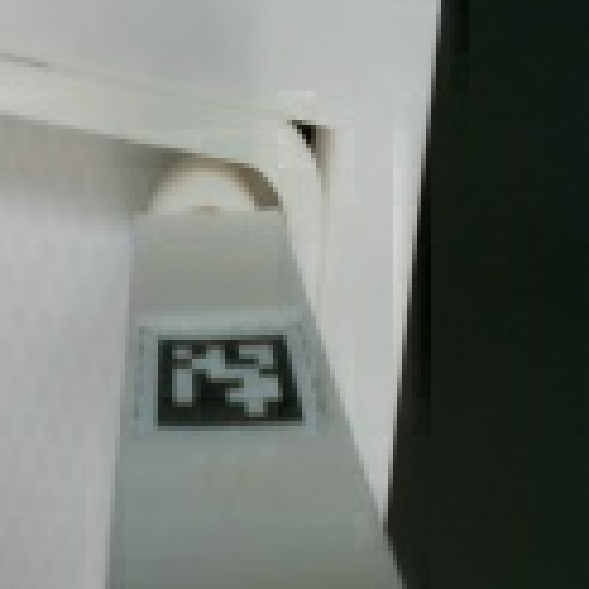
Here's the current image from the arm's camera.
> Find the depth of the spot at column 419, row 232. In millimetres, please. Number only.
206
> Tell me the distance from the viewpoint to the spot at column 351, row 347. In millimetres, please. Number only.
178
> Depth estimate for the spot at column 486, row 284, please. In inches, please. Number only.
8.3
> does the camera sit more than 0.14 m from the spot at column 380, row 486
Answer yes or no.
Yes
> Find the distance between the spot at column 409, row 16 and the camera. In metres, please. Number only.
0.170
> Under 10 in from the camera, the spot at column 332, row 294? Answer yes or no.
Yes
